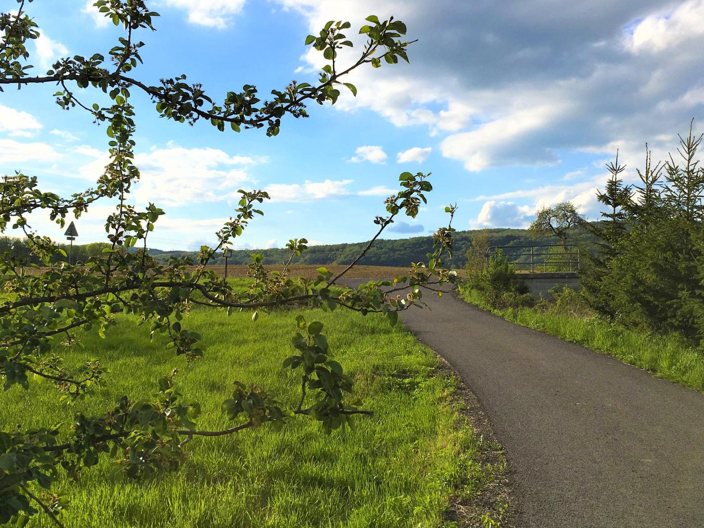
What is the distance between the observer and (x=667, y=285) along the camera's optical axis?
35.6ft

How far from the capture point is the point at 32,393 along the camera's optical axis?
8349 millimetres

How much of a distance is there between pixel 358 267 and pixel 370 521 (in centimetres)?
3752

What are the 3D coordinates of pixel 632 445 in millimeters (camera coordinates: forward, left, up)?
(5858, -3120, -2013)

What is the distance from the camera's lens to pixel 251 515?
4.53 meters

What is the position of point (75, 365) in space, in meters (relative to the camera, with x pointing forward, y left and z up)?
(10.23, 5.20, -1.90)

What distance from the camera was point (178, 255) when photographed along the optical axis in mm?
2651

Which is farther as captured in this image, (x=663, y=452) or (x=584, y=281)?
(x=584, y=281)

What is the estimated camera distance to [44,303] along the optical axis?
2382 mm

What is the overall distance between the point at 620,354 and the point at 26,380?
10.6 meters

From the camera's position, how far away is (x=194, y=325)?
49.9ft

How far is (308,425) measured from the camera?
7048 millimetres

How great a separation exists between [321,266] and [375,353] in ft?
30.8

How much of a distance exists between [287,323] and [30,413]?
30.4 ft

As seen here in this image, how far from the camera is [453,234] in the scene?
2486mm

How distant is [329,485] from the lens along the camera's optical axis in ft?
17.3

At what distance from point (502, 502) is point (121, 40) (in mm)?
4527

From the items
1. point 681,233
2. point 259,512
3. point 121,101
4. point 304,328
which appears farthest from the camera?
point 681,233

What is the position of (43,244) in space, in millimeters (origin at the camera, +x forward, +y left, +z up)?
(2789, 1589, 103)

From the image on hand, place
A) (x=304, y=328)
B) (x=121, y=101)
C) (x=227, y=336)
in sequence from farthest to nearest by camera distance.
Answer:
(x=227, y=336) > (x=121, y=101) > (x=304, y=328)

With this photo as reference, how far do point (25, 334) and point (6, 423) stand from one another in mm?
5486

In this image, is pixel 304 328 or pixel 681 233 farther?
pixel 681 233
